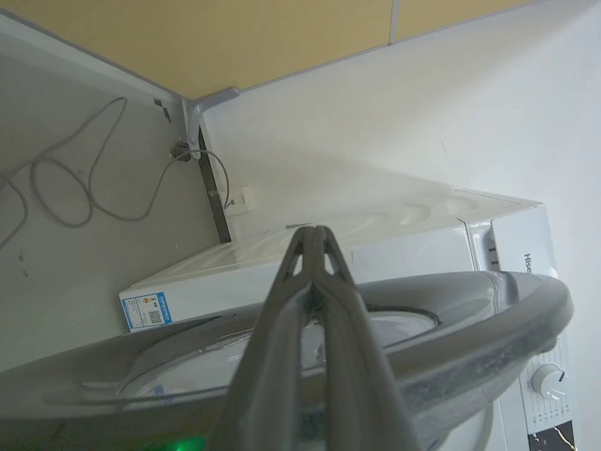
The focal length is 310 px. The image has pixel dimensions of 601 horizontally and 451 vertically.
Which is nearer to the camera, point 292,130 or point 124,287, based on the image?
point 124,287

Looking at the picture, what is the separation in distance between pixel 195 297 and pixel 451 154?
0.802 m

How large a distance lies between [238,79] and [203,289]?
60.0 cm

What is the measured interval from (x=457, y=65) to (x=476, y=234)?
0.638 meters

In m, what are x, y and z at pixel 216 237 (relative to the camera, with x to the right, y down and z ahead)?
(-0.295, 0.041, 1.106)

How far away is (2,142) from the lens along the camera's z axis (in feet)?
1.762

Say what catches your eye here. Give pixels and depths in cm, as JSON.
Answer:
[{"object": "machine", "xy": [370, 250], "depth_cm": 54.9}]

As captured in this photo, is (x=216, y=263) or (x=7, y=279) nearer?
(x=7, y=279)

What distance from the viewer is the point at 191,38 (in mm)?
664

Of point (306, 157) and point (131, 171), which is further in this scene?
point (306, 157)

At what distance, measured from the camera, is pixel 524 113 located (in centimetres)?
81.7

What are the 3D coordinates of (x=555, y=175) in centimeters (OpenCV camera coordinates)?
(72.1, -14.2, 80.5)

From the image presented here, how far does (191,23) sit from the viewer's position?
61.2 cm

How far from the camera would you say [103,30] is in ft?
1.949

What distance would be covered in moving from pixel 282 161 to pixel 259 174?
99mm

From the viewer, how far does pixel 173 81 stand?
83.8 centimetres

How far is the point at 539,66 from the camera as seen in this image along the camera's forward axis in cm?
78.9

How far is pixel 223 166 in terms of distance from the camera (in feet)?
3.731
